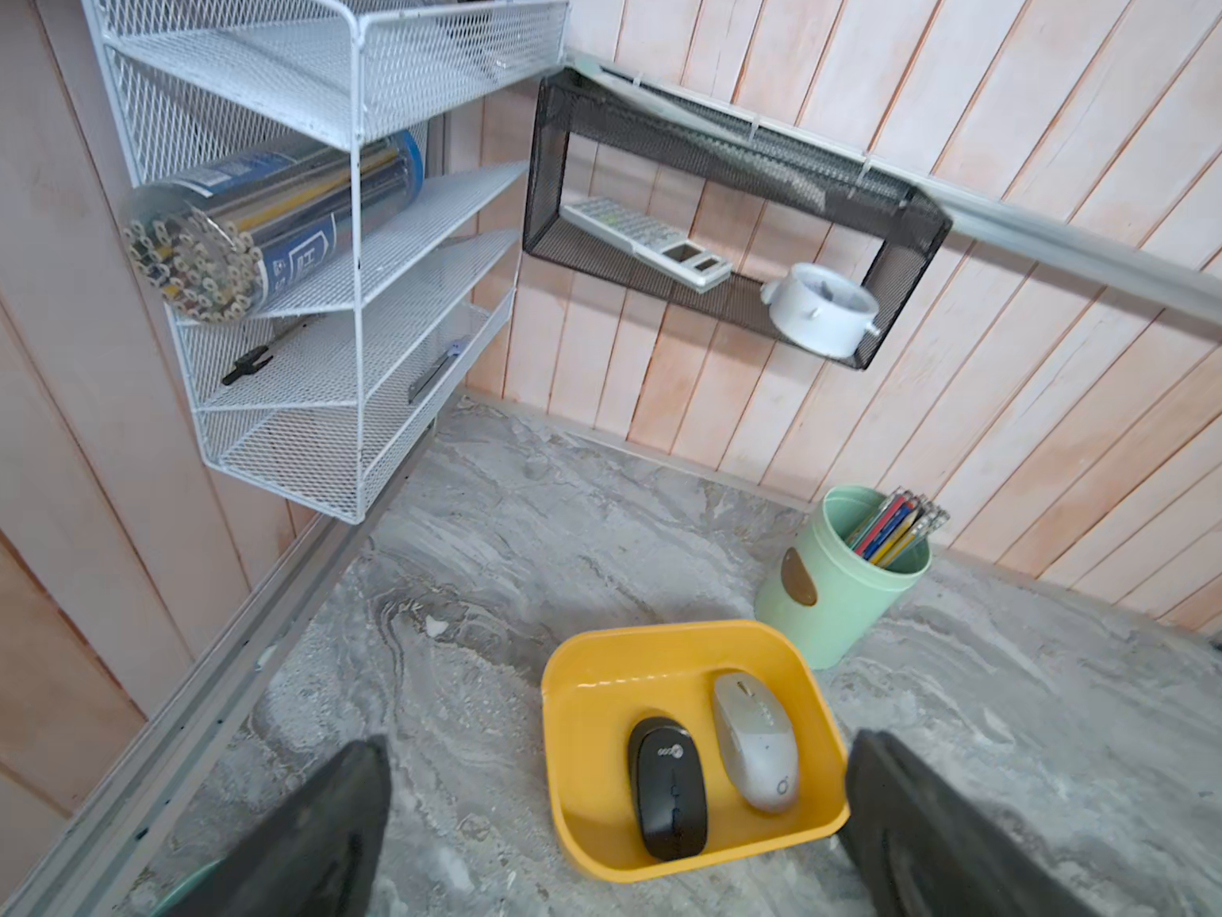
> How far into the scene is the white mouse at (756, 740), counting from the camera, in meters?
Looks like 0.434 meters.
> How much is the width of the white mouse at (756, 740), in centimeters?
6.2 centimeters
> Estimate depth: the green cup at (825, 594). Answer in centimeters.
Roughly 48.2 centimeters from the viewpoint.
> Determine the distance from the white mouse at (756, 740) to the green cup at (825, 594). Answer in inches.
Somewhere around 5.2 inches.
